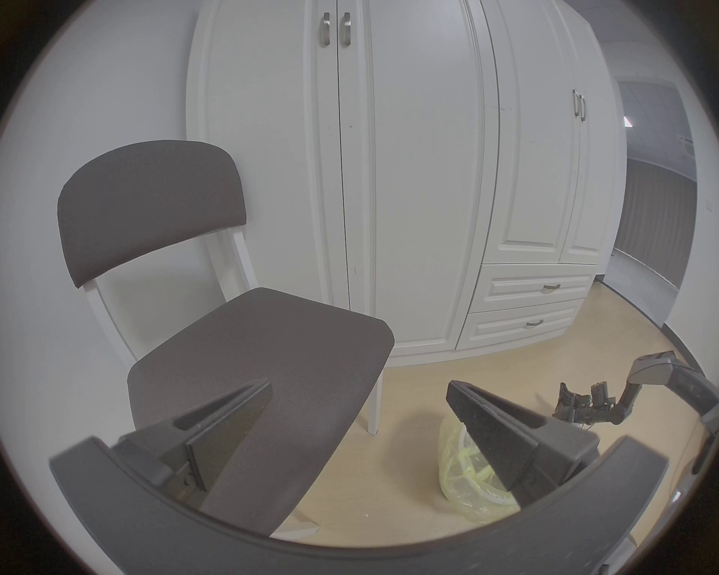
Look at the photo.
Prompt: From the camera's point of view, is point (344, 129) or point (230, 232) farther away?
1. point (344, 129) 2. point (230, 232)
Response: 2

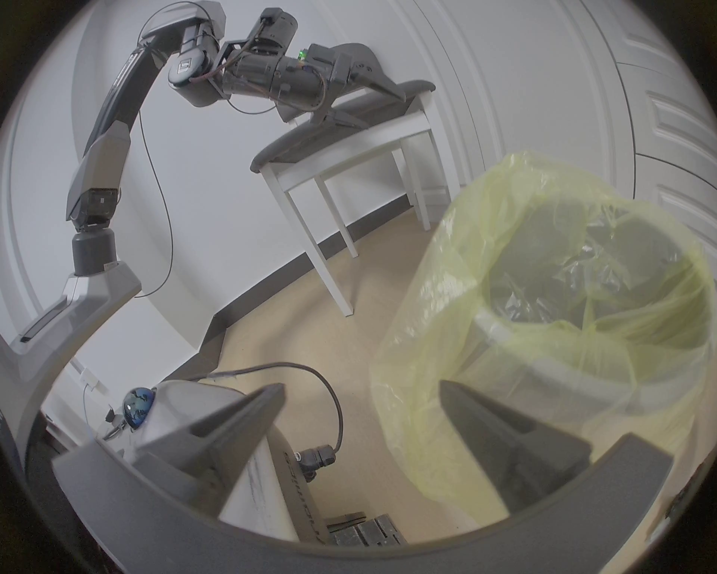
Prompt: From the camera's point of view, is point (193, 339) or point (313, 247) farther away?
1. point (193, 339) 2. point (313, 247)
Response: 1

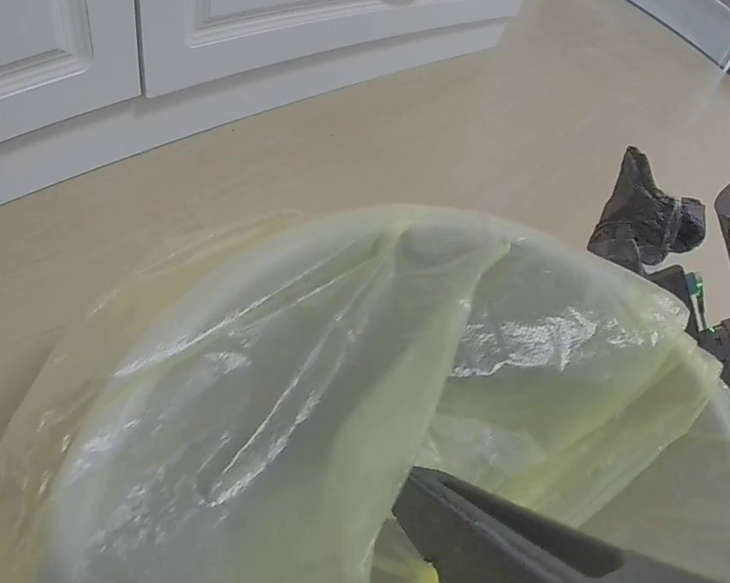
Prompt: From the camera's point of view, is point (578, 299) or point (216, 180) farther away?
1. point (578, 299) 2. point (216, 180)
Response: 2

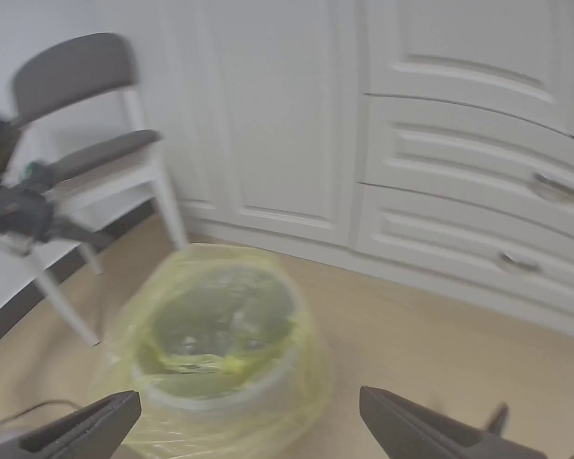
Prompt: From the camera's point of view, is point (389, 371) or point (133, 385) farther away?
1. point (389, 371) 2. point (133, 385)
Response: 1

